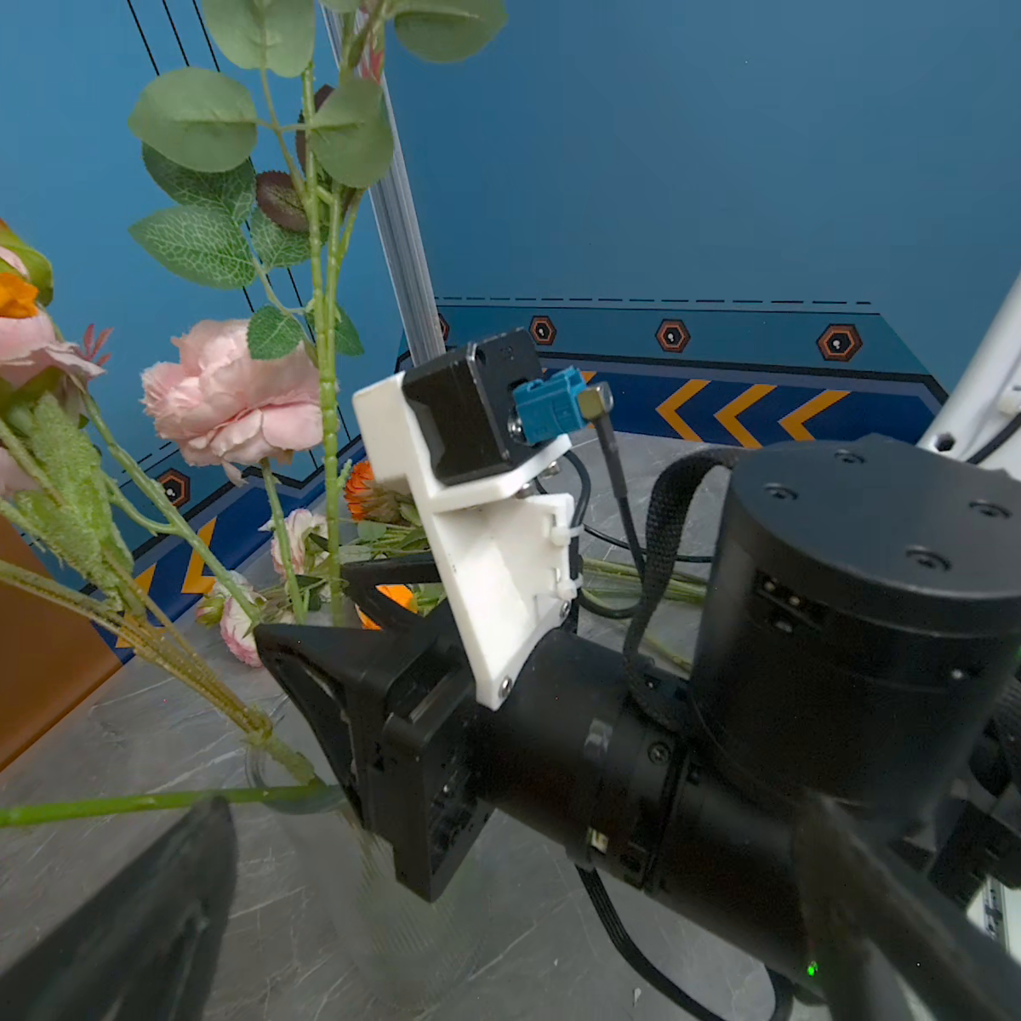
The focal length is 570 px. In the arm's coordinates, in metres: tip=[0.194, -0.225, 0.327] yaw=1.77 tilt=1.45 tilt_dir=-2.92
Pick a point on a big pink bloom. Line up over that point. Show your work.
Big pink bloom: pixel (232, 406)
Going straight down, the gripper lands: below the picture
Gap right in the picture ≈ -0.117 m
Gap up in the picture ≈ 0.174 m
Picture right, in the arm's axes = (cos(yaw), sin(yaw)) = (cos(1.77), sin(1.77)) = (-0.198, 0.980)
Picture up, in the arm's axes = (-sin(yaw), cos(yaw)) = (-0.980, -0.198)
Move = gap right × picture right + gap up × picture up = -0.117 × (-0.198, 0.980) + 0.174 × (-0.980, -0.198) = (-0.147, -0.149) m
Target = tip + move = (0.194, -0.225) + (-0.147, -0.149) = (0.047, -0.374) m
Distance to move = √((-0.147)² + (-0.149)²) = 0.209 m
Lined up to begin with (within 0.02 m)? 0.209 ≥ 0.02, so no
